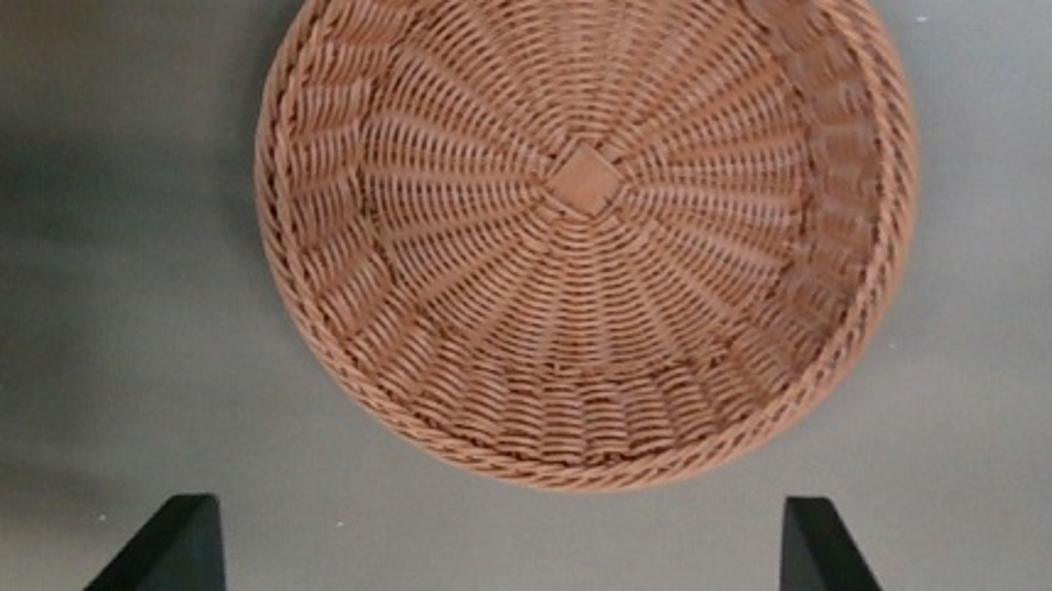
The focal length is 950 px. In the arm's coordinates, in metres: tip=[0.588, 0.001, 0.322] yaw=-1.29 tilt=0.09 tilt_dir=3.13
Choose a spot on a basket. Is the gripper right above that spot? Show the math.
Basket: at (587, 170)
Going straight down, the gripper lands at: (567, 158)
Gap right in the image ≈ 0.010 m
Gap up in the image ≈ -0.006 m
Image right, in the arm's axes = (cos(yaw), sin(yaw)) = (cos(-1.29), sin(-1.29)) = (0.277, -0.961)
Image up, in the arm's axes = (-sin(yaw), cos(yaw)) = (0.961, 0.277)
Move = gap right × image right + gap up × image up = 0.010 × (0.277, -0.961) + (-0.006) × (0.961, 0.277) = (-0.003, -0.011) m
Target = tip + move = (0.588, 0.001) + (-0.003, -0.011) = (0.585, -0.010) m
Length of the move = √((-0.003)² + (-0.011)²) = 0.011 m
Lined up (within 0.02 m)? 0.011 < 0.02, so yes
